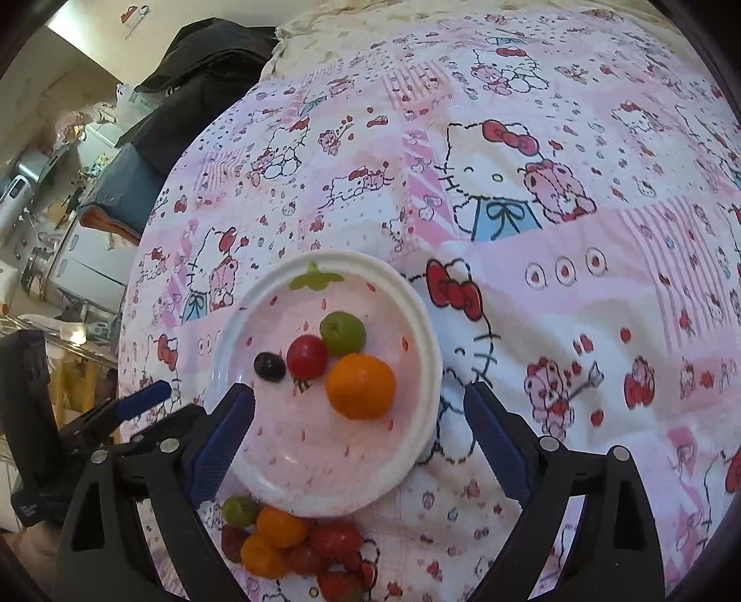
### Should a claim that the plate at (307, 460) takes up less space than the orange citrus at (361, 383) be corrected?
yes

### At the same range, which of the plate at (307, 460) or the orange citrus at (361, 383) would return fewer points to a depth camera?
the orange citrus

